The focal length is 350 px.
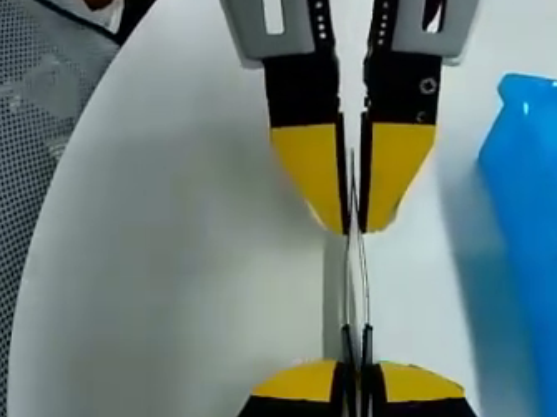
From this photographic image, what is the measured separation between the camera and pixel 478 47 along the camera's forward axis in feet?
0.74

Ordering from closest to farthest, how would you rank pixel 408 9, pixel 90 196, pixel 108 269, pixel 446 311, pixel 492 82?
pixel 408 9
pixel 446 311
pixel 108 269
pixel 90 196
pixel 492 82

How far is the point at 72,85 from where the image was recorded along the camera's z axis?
228mm

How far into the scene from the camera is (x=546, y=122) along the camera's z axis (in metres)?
0.14

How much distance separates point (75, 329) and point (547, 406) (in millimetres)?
209

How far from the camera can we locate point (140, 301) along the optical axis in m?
0.14

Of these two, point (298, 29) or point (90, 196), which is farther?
point (90, 196)

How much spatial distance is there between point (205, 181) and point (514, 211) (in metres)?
0.15

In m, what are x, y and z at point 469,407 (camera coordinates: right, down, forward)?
(0.044, 0.050, 0.067)

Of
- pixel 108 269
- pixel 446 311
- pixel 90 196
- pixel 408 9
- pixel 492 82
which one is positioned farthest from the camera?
pixel 492 82

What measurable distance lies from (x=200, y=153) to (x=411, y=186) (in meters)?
0.11

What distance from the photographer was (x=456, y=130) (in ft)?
0.59

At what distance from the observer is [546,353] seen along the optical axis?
0.10 meters

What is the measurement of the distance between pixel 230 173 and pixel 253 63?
7.5 cm

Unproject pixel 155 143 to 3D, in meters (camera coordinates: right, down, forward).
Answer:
(-0.071, -0.036, 0.190)

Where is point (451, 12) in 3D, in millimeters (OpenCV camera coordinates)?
(48, -60, 84)

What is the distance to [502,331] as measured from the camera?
0.12m

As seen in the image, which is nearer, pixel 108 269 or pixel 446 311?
pixel 446 311

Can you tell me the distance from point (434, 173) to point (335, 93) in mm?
89

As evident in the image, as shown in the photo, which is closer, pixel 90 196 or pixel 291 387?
pixel 291 387

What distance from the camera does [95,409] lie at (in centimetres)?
12.0

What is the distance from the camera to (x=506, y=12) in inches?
10.35

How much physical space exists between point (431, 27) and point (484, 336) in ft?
0.40
